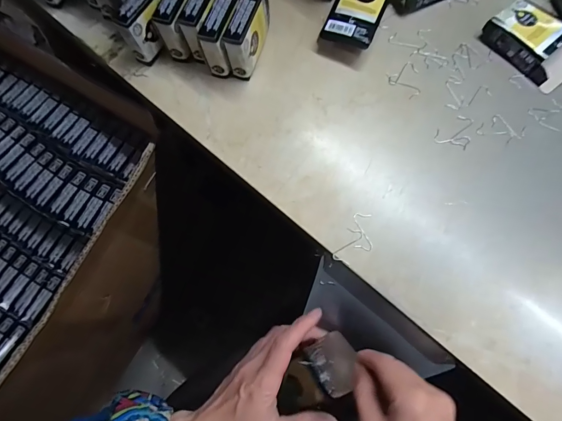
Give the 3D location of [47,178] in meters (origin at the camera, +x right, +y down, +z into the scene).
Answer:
(-0.305, -0.043, 0.469)

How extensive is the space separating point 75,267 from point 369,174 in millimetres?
319

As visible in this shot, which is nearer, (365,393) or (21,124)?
(365,393)

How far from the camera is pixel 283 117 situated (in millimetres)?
355

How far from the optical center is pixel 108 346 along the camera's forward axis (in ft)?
1.893

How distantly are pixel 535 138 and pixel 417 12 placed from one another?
19.1 centimetres

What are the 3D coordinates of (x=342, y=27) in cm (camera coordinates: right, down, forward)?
(6.6, -19.3, 36.2)

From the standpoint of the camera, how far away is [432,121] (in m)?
0.350

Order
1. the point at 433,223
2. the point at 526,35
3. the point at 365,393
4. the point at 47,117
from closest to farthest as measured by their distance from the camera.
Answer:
the point at 365,393
the point at 433,223
the point at 526,35
the point at 47,117

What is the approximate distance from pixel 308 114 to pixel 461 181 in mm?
166

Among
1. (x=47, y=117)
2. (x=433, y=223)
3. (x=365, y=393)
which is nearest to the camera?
(x=365, y=393)

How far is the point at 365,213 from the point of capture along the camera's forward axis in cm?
32.5

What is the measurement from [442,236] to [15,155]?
54.2 centimetres

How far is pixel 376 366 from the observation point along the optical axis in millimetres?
280

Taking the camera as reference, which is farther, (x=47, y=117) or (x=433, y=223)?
(x=47, y=117)

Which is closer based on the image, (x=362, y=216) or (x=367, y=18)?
(x=362, y=216)

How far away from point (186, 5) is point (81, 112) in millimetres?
258

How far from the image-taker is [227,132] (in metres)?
0.354

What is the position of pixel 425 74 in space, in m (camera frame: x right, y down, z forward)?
(0.157, -0.147, 0.365)

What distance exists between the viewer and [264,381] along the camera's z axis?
0.285 metres

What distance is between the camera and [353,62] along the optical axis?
37.5cm

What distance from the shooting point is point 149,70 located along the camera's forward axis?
0.378 meters

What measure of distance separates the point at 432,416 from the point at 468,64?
1.139ft
